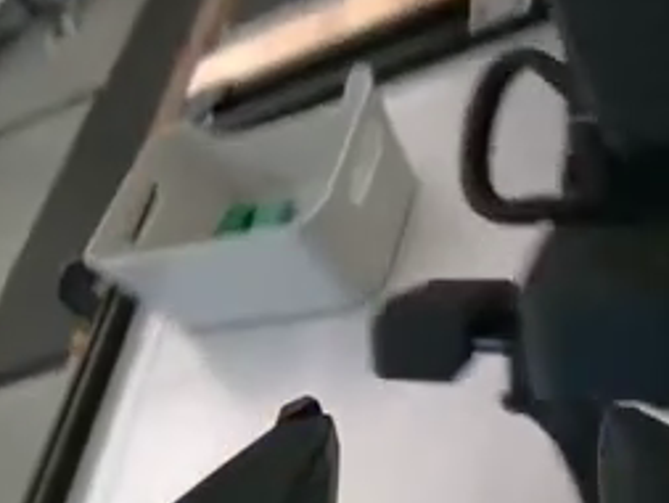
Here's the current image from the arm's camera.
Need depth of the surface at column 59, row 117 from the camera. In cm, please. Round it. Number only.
345
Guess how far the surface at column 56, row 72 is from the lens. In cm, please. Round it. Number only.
383
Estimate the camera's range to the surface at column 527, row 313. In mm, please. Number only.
205
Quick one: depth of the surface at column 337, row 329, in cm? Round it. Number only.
52
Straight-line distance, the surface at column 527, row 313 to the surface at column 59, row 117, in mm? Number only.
3474
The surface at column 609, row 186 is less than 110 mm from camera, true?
No
